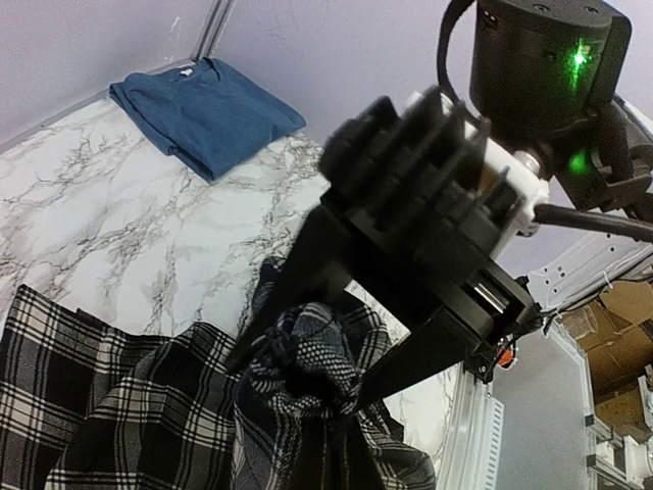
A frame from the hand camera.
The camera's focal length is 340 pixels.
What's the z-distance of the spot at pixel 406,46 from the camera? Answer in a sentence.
The spot at pixel 406,46 sits about 50.9 centimetres away.

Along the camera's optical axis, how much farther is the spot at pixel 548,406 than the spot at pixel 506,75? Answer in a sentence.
The gap is 45.4 centimetres.

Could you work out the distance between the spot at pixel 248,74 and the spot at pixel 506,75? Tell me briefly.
About 63.9 centimetres.

